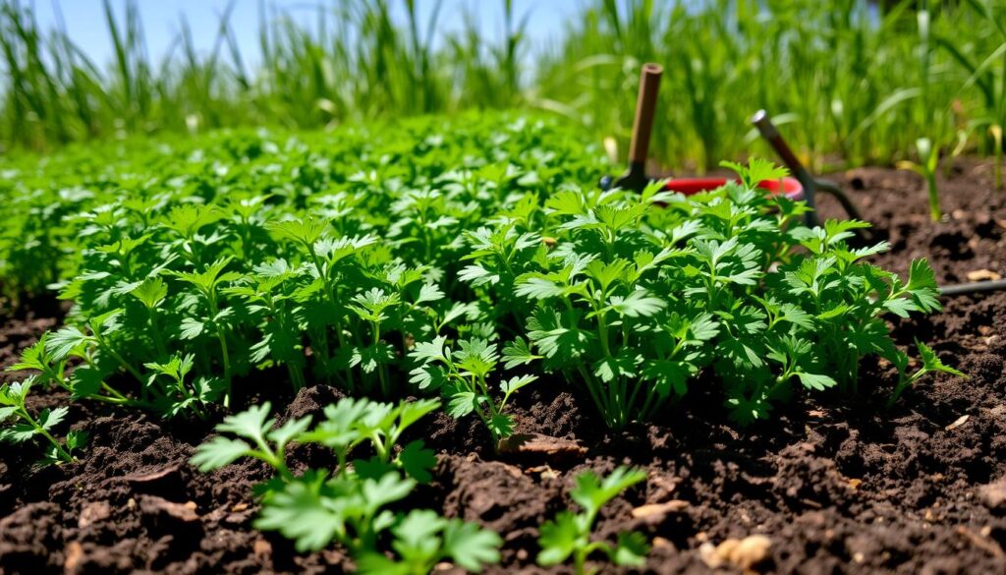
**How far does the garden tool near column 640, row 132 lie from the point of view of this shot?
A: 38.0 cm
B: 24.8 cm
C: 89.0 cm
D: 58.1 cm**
C

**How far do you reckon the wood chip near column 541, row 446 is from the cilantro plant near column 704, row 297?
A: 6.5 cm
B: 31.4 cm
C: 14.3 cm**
C

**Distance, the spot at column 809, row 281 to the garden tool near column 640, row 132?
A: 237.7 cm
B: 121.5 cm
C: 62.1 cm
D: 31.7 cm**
D

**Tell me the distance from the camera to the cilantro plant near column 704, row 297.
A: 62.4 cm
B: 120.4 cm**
A

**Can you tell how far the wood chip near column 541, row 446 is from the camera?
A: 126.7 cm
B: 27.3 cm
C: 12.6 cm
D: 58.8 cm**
D

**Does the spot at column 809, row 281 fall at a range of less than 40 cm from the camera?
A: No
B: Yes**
A

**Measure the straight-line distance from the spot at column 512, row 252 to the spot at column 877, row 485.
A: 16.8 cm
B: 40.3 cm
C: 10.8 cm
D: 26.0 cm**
D

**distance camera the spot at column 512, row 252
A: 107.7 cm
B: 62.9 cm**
B

